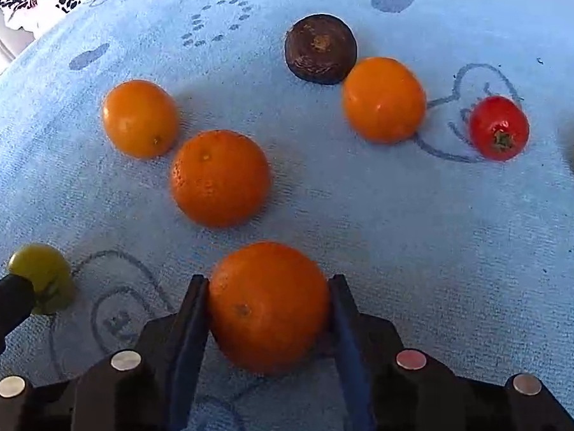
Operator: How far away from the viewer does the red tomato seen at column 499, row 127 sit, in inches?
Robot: 5.6
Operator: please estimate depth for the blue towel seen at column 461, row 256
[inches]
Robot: 5.2
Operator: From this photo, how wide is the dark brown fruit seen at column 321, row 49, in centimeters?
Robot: 3.9
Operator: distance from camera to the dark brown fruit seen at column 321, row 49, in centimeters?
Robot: 19.7
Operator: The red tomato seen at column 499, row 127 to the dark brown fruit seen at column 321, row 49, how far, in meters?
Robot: 0.100
